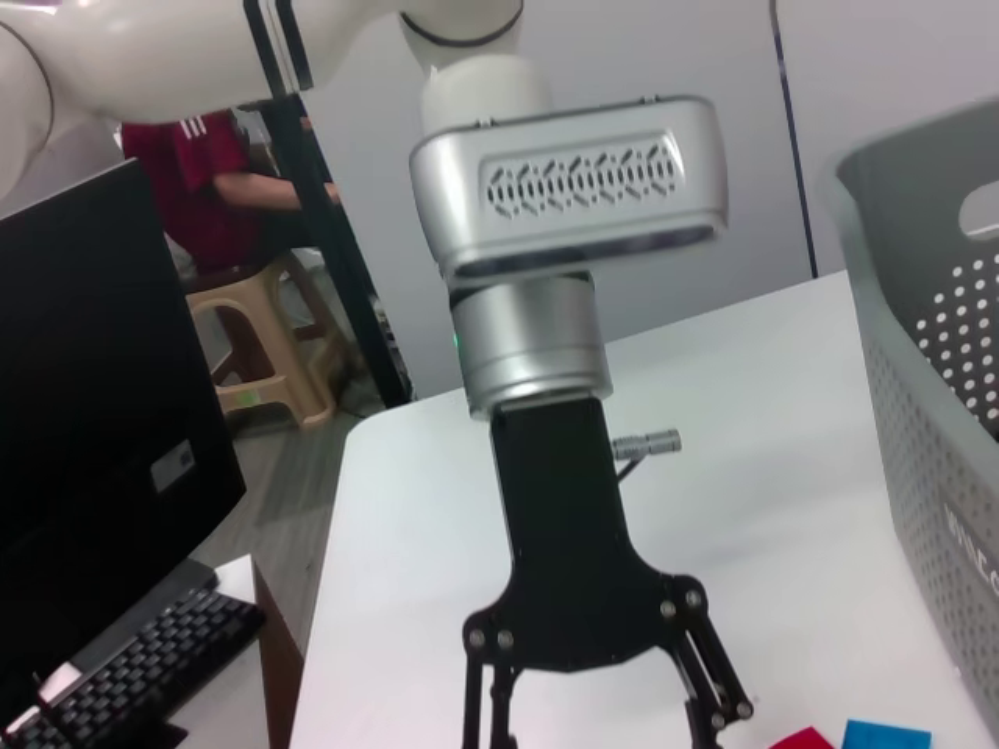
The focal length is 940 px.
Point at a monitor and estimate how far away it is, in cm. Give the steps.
Pixel: (94, 423)
Opposite edges: (122, 164), (122, 612)
Size in pixels = 612 − 164 = 448 px
Actual size ≈ 38.3 cm
Depth = focal length × actual size ÷ size in pixels = 940 × 38.3 ÷ 448 = 80.4 cm
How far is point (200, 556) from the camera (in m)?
2.068
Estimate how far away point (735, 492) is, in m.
0.545
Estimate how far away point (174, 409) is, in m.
0.853
